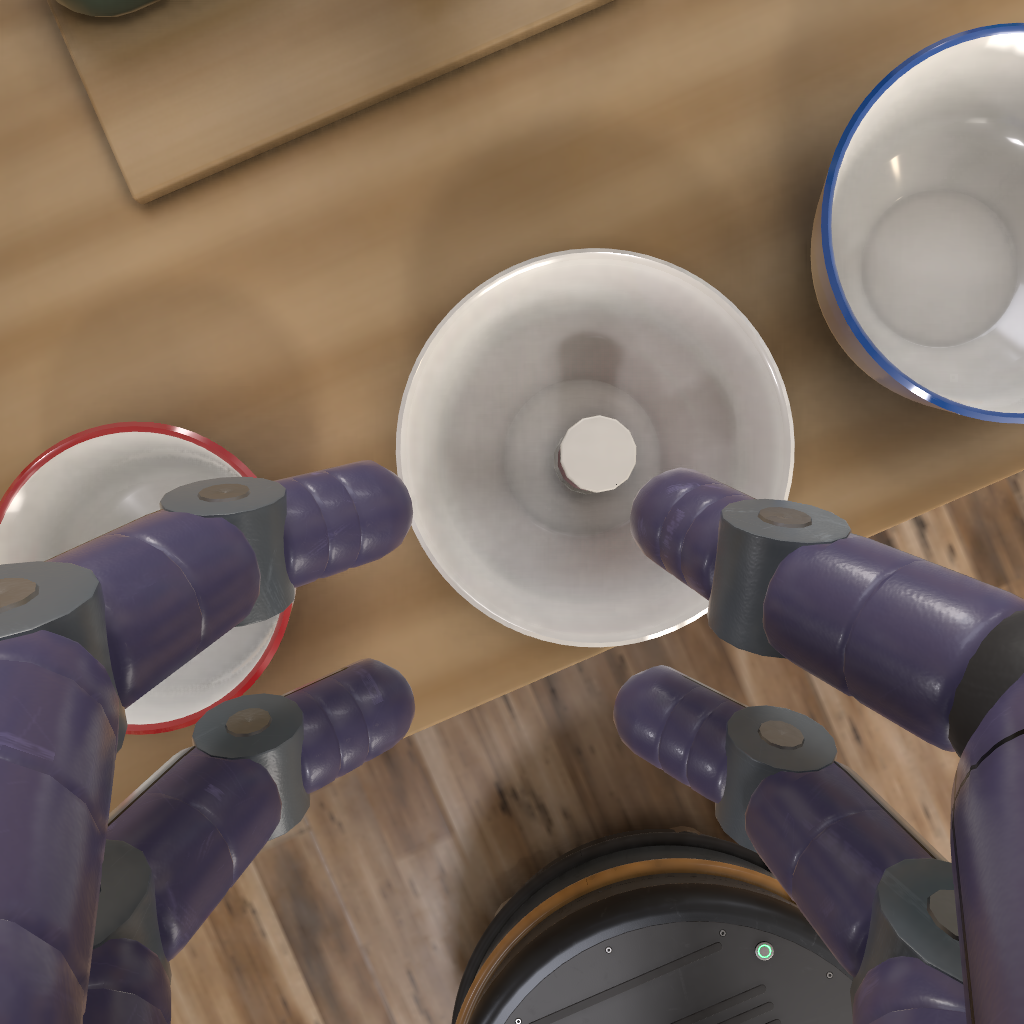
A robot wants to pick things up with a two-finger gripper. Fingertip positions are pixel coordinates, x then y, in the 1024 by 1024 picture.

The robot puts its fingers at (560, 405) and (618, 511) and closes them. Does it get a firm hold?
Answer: Yes

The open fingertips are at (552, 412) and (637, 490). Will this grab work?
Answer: Yes

